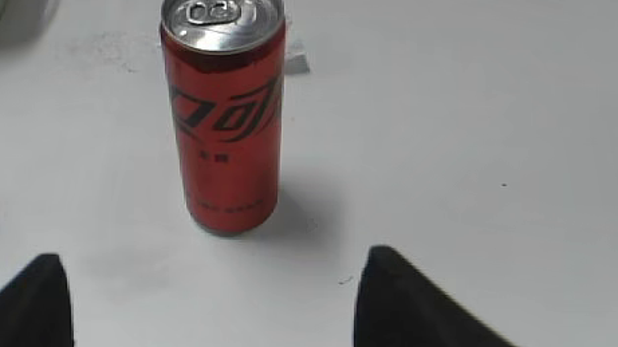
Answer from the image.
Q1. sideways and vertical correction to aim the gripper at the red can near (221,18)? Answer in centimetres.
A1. 0.6 right, 1.5 up

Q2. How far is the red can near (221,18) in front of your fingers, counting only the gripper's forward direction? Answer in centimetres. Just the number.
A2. 18.2

